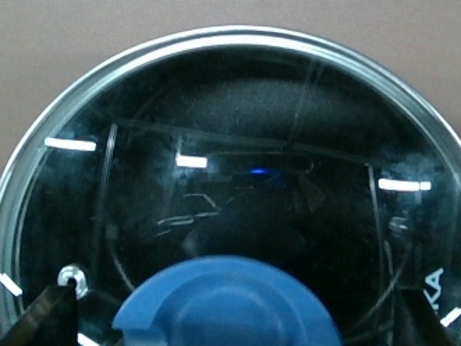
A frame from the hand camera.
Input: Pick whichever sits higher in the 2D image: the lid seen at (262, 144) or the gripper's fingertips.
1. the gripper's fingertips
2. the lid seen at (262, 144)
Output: 2. the lid seen at (262, 144)
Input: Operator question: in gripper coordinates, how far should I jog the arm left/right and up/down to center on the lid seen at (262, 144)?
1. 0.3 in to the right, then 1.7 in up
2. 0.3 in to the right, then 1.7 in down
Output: 1. 0.3 in to the right, then 1.7 in up
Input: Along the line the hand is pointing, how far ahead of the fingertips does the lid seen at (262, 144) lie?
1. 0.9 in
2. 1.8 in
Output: 1. 0.9 in
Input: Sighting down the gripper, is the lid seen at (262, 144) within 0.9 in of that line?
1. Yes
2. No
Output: 2. No
